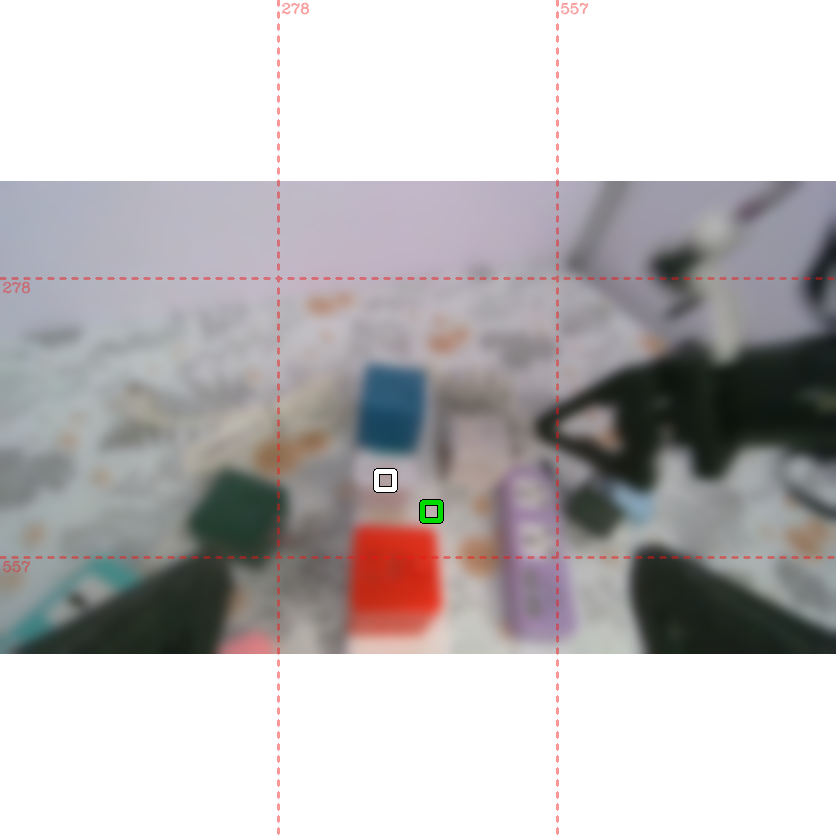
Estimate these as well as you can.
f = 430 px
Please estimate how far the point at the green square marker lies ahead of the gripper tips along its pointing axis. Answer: Along the tool axis, the point at the green square marker sits beyond the tool tip by 24.4 centimeters.
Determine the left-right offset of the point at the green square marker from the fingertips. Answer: The TCP must translate sideways to align with the point at the green square marker, by 0.5 centimeters to the right.
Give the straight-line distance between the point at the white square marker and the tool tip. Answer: The point at the white square marker is located 24.8 centimeters from the end effector's fingertips.
